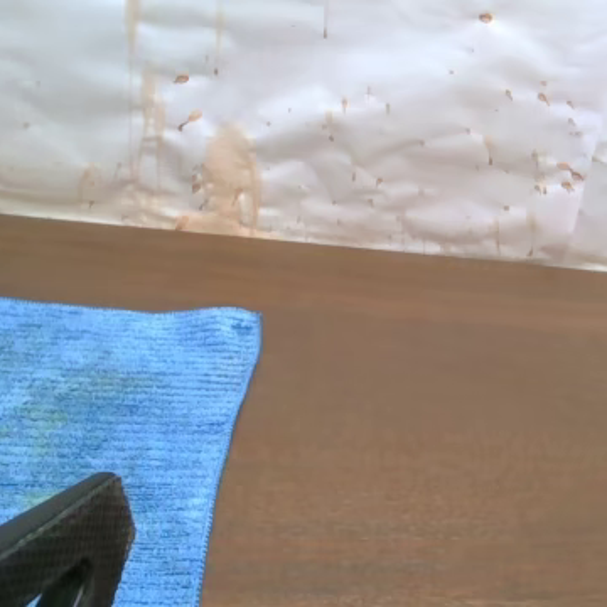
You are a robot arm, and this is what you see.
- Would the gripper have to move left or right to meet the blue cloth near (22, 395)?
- left
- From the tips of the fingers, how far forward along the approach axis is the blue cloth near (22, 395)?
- about 199mm
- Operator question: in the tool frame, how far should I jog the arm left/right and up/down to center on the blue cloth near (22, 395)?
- 242mm left, 133mm down
